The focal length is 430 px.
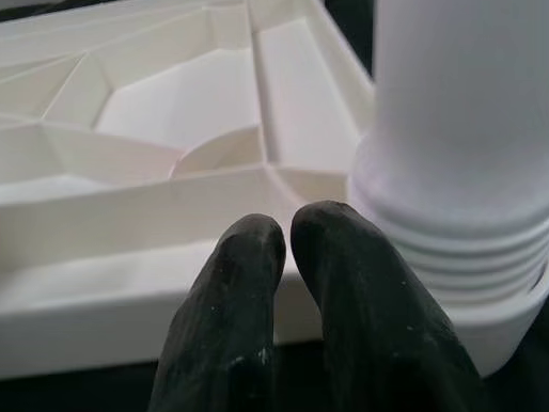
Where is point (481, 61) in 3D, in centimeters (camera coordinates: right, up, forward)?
(3.6, 2.6, 7.6)

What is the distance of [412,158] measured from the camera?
93 millimetres

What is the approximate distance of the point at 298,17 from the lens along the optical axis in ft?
1.11

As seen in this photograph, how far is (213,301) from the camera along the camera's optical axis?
0.215ft

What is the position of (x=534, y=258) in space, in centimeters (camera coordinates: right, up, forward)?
(5.7, -1.2, 9.9)

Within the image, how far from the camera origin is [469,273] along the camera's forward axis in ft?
0.33

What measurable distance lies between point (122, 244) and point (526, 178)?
121 millimetres

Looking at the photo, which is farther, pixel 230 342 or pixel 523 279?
pixel 523 279

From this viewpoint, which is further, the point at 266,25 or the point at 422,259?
the point at 266,25

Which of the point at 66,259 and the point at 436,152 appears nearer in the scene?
the point at 436,152

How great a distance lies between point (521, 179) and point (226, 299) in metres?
0.06

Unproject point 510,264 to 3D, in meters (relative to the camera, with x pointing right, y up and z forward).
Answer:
(0.051, -0.013, 0.098)

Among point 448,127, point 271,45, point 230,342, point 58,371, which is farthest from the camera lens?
point 271,45

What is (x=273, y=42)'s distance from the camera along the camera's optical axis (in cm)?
31.9

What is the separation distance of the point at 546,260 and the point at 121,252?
12.8 centimetres

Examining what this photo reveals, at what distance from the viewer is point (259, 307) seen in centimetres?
6.4

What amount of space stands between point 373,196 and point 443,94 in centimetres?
2.8

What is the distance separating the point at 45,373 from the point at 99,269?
0.04 metres

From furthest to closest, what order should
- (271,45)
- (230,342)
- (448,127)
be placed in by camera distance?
(271,45), (448,127), (230,342)

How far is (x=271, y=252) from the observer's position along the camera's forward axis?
0.08 m

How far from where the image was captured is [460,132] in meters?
0.09

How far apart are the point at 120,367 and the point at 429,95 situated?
0.12 meters

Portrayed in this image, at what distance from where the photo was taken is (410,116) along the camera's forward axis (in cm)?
8.9
